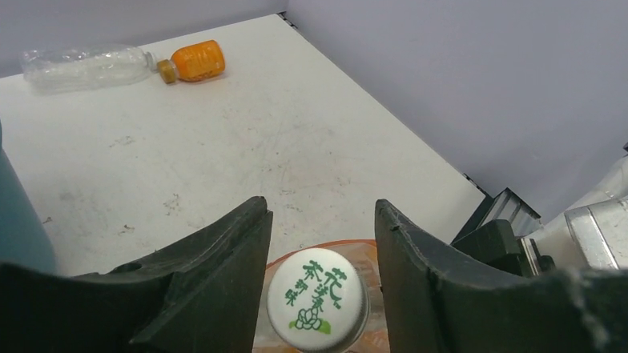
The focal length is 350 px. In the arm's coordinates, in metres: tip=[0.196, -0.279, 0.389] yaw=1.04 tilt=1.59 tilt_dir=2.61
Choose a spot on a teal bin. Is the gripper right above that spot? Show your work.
Teal bin: pixel (23, 248)
Where the gripper would land: below the image
Error right in the image ≈ -0.196 m
Error up in the image ≈ 0.047 m
Image right, in the arm's axes = (cos(yaw), sin(yaw)) = (cos(1.04), sin(1.04)) = (0.506, 0.862)
Image up, in the arm's axes = (-sin(yaw), cos(yaw)) = (-0.862, 0.506)
Move = error right · image right + error up · image up = -0.196 · (0.506, 0.862) + 0.047 · (-0.862, 0.506) = (-0.140, -0.145) m
Goal = tip + move = (0.196, -0.279) + (-0.140, -0.145) = (0.056, -0.424) m
Length of the move = √((-0.140)² + (-0.145)²) = 0.202 m
Lined up (within 0.02 m)? 0.202 ≥ 0.02, so no
